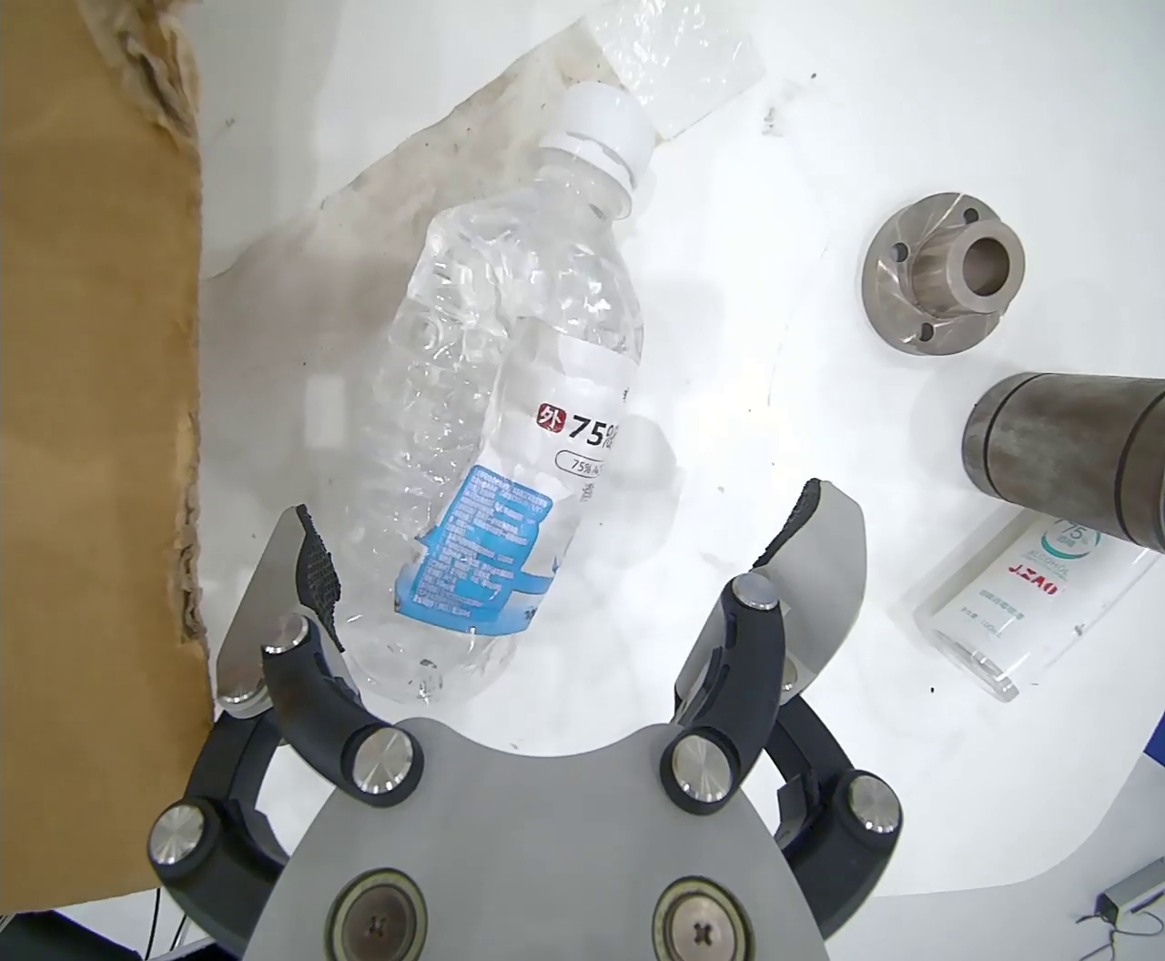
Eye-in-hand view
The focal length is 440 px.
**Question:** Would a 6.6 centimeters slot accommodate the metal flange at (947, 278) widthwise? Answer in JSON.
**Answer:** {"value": true}

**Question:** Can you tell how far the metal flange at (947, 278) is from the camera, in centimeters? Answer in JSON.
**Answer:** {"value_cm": 13.3}

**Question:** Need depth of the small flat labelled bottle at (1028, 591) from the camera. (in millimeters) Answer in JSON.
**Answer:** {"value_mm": 152}

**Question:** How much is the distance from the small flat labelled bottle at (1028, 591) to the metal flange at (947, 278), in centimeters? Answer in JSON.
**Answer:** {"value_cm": 12.3}

